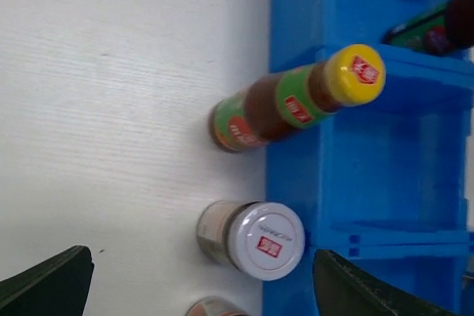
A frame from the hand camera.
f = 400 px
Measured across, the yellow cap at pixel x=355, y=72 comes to 0.033 m.
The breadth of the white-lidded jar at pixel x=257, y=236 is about 0.055 m.
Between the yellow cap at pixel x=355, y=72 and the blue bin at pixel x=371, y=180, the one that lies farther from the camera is the blue bin.
